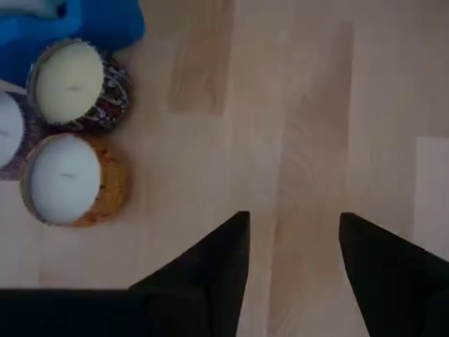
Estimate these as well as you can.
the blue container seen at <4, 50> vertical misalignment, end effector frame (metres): up 0.063
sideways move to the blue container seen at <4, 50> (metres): left 0.179
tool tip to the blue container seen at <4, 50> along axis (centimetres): 11.1
